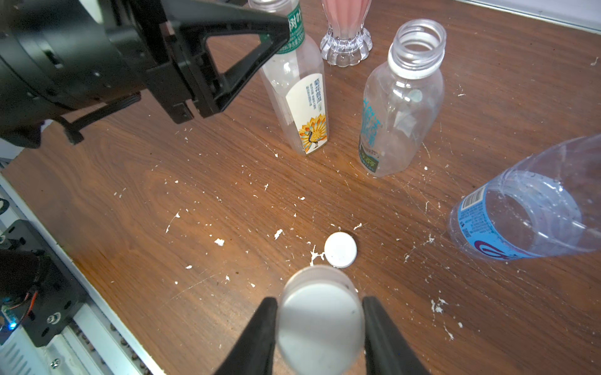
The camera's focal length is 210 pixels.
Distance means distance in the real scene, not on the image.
Say how far point (280, 25) is from point (70, 272). No need to be exact.
Answer: Around 42 centimeters, point to point.
What is the depth value of point (70, 272)? No need to be exact.
Answer: It's about 30 centimeters away.
Which one is more distant from the lens: point (368, 60) or point (382, 355)?
Answer: Point (368, 60), by depth.
Straight-line distance, point (63, 192) to point (278, 230)? No need to be exact.
Answer: 38 centimeters or so.
does point (278, 230) exceed 12 centimeters in distance from the camera
Answer: yes
How much distance separates the camera from point (290, 39)? No need to be exact.
Answer: It's about 19 centimeters away.
What's the range from the camera to point (280, 25)? No need to be exact.
Answer: The depth is 16 centimeters.
Based on this photo, what's the distance between point (290, 39) and point (382, 355)? No need to be exact.
Answer: Roughly 22 centimeters.
